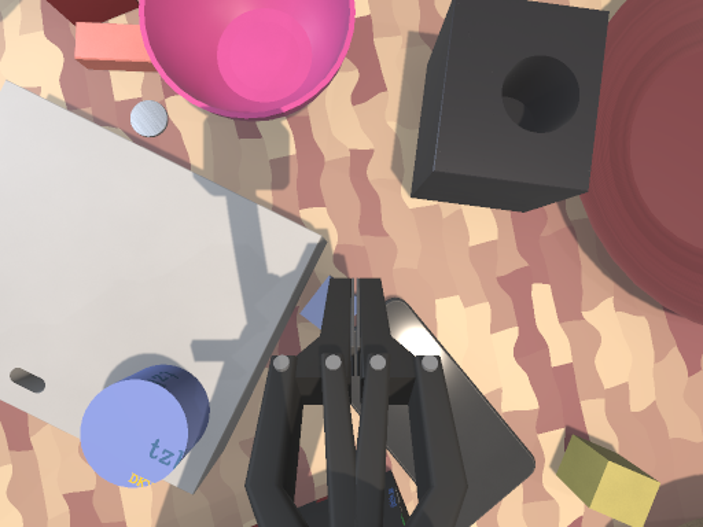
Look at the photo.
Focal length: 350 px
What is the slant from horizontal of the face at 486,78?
Approx. 0°
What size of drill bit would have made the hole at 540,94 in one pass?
Approx. 0.039m
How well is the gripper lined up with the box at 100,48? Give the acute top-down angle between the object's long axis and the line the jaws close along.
Approx. 2°
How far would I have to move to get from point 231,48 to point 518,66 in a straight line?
Approx. 0.180m
